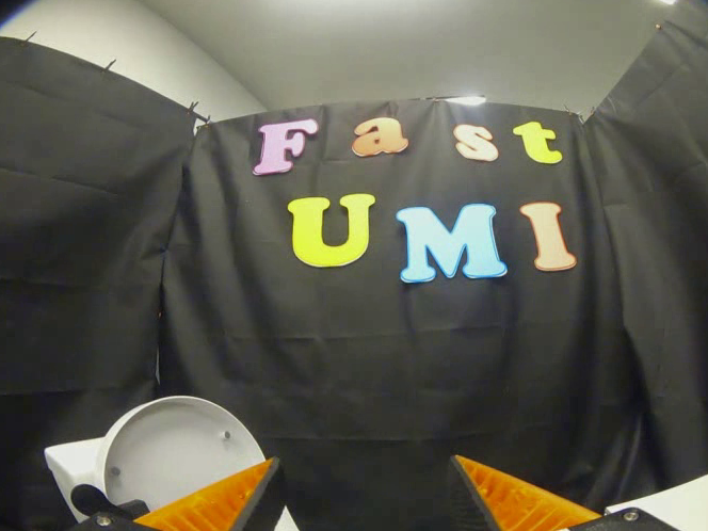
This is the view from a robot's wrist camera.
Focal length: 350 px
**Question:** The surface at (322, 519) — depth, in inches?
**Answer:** 33.6 in

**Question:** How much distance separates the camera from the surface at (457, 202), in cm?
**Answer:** 119.0 cm

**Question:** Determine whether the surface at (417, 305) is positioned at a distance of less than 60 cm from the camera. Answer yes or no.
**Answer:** no

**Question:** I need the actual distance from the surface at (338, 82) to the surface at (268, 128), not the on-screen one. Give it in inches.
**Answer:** 69.0 in

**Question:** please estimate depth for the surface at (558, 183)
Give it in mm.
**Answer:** 1165 mm

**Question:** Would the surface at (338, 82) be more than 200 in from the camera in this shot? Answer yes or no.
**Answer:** no

